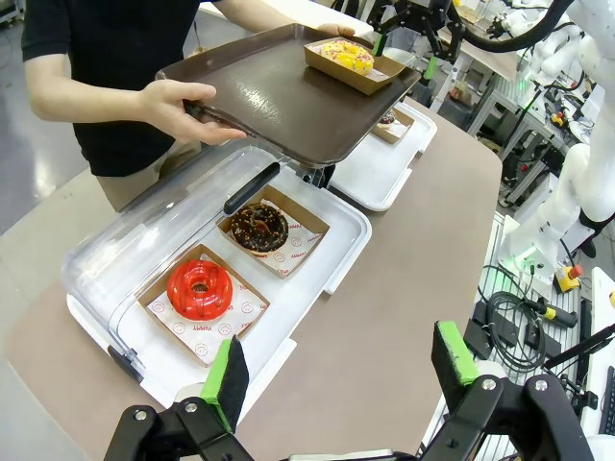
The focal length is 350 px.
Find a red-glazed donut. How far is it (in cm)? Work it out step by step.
Position in the image: (199, 287)
Edge pixels: (167, 290), (232, 290)
Size in pixels = 232 - 167 = 65 px
Real size ~ 9.3 cm
Distance from the camera = focal length * real size / size in pixels = 350 * 9.3 / 65 = 50.1 cm
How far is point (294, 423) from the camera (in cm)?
44.6
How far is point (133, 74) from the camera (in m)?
0.54
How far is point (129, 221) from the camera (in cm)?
52.0
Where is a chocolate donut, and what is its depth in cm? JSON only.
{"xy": [259, 228], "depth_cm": 59.4}
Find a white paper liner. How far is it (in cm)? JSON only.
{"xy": [204, 336], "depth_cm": 45.9}
